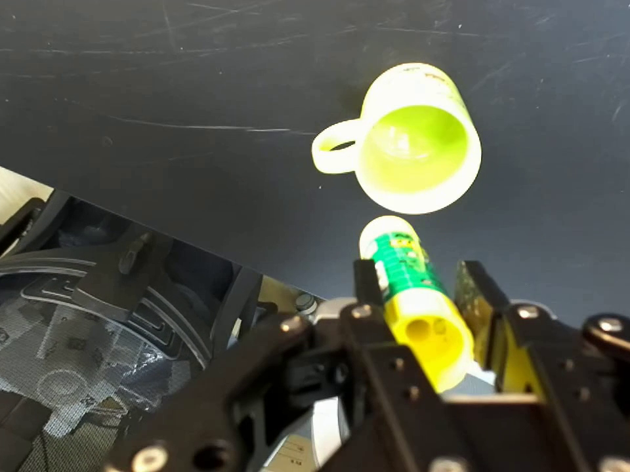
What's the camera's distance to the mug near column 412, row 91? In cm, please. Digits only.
32.3
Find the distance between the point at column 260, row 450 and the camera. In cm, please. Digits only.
10.4
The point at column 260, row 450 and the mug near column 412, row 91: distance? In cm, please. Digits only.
27.3
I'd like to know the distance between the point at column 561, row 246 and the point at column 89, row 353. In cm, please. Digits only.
63.0
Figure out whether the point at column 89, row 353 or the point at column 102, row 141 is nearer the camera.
point at column 102, row 141
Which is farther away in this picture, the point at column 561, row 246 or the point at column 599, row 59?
point at column 561, row 246
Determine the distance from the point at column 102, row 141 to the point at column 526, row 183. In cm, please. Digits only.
39.7
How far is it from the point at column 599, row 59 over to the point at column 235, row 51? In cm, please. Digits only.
28.9
